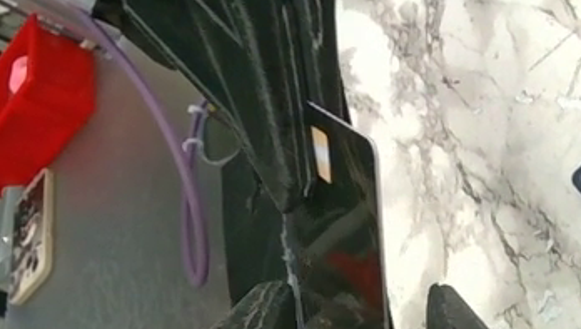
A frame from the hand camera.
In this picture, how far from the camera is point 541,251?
12.7 inches from the camera.

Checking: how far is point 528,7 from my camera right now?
15.2 inches, roughly.

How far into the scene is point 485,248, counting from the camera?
13.8 inches or so.

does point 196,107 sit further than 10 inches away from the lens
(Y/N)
Y

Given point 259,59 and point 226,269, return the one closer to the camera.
Point 259,59, it seems.

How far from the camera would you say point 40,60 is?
About 32.1 inches.

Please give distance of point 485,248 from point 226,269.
The distance is about 8.6 inches.

